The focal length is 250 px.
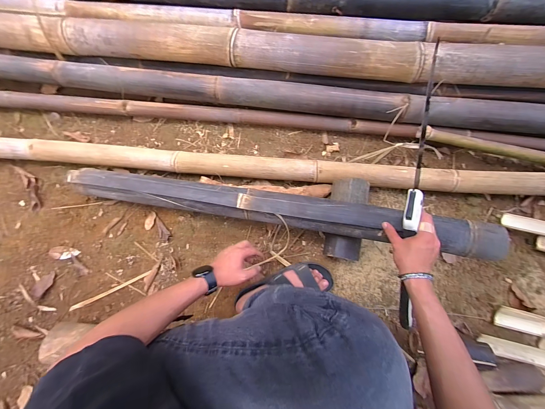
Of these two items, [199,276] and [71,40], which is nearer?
[199,276]

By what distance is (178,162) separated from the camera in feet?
2.424

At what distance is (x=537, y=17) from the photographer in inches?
27.37

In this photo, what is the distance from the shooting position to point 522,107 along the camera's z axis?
27.12 inches

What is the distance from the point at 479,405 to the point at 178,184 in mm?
696

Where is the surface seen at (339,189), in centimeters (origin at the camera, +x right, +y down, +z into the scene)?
(18.1, -4.0, 68.5)

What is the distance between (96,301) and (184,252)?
0.910ft

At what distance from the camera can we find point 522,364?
0.633 m

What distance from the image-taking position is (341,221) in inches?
22.18

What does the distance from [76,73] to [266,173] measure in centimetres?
64.4

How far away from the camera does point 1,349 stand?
693 millimetres

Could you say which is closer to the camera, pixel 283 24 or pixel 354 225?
pixel 354 225

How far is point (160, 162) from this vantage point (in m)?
0.741

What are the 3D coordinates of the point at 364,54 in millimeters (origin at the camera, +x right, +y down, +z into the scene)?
(244, -398, 676)

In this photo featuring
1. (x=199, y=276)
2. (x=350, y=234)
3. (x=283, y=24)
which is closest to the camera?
(x=199, y=276)

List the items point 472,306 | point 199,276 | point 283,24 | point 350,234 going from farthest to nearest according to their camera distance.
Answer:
point 283,24 > point 472,306 > point 350,234 > point 199,276

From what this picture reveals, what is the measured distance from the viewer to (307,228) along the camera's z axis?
1.997ft

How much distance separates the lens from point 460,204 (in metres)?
0.736

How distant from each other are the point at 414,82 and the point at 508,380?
791mm

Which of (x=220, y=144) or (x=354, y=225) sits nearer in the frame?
(x=354, y=225)

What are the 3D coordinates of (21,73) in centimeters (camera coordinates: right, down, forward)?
(-80.1, -41.7, 81.1)

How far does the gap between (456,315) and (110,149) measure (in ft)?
3.523

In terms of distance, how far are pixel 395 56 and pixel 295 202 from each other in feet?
1.555
